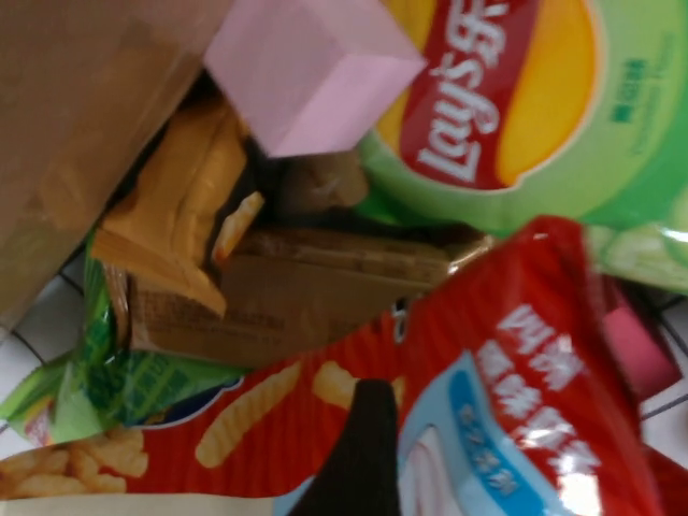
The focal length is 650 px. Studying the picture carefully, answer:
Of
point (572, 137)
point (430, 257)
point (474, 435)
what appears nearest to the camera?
point (474, 435)

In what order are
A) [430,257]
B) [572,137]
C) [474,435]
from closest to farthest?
1. [474,435]
2. [572,137]
3. [430,257]

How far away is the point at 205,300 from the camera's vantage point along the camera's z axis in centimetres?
19.5

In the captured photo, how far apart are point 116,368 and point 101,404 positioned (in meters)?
0.017

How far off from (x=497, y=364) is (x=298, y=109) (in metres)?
0.077

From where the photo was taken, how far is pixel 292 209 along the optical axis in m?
0.213

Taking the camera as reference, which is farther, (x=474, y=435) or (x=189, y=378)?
(x=189, y=378)

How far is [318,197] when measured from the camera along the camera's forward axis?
0.207 m

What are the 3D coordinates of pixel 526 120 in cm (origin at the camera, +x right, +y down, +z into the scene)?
(4.7, -3.7, 16.5)

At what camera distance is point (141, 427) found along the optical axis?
0.203 meters

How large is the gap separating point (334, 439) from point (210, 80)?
0.107m

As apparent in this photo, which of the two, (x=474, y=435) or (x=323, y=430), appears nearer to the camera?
(x=474, y=435)

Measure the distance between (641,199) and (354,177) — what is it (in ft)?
0.260

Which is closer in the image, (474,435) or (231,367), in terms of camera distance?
(474,435)

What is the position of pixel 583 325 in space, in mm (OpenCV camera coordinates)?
(45, 11, 120)

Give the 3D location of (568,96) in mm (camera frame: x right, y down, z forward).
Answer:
(55, -41, 159)

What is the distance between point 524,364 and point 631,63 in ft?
0.257

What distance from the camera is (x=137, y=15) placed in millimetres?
131

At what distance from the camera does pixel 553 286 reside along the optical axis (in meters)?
0.121

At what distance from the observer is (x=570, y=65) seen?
6.16 inches

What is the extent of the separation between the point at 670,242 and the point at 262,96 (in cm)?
10.9

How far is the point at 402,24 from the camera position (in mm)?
167

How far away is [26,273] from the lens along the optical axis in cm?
20.4
